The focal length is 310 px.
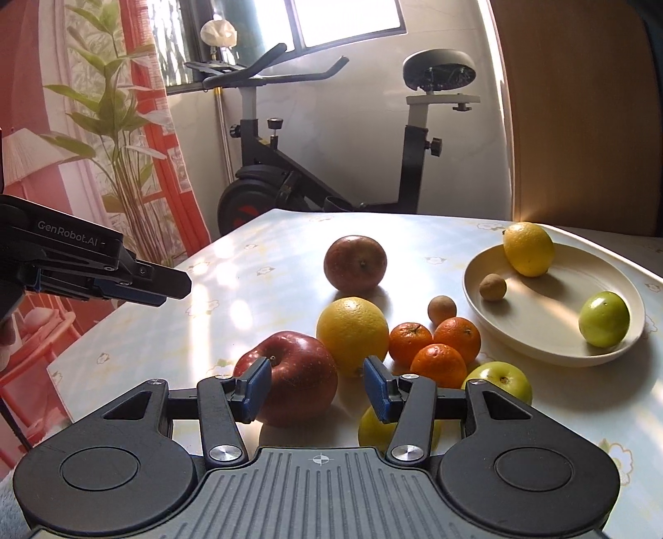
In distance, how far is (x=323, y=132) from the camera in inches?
44.30

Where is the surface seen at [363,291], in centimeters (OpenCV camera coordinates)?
(4.6, 0.0, 31.3)

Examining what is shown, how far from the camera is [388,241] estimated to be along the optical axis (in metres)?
0.43

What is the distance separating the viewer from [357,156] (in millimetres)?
1113

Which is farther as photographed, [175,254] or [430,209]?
[430,209]

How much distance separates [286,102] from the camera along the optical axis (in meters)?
1.12

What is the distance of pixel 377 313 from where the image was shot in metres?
0.22

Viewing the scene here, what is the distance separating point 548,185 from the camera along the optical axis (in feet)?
1.26

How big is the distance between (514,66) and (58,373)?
792 millimetres

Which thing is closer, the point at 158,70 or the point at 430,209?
the point at 158,70

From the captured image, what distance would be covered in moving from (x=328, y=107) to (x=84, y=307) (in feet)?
3.52

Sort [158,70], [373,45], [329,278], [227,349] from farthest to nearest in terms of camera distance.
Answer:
[373,45] > [158,70] > [329,278] > [227,349]

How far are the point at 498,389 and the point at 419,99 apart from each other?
2.646 feet

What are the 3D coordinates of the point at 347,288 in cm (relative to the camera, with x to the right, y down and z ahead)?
(3.0, -0.3, 30.9)

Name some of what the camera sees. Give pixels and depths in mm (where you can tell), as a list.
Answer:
- lemon (528, 249): 253 mm
- small brown fruit (493, 286): 250 mm
- cream plate (555, 344)
- green fruit (604, 318)
- green apple (499, 379)
- brownish apple (355, 263): 301 mm

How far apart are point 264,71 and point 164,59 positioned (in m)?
0.54

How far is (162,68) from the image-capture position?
41.21 inches

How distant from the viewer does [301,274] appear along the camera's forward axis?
0.39 metres
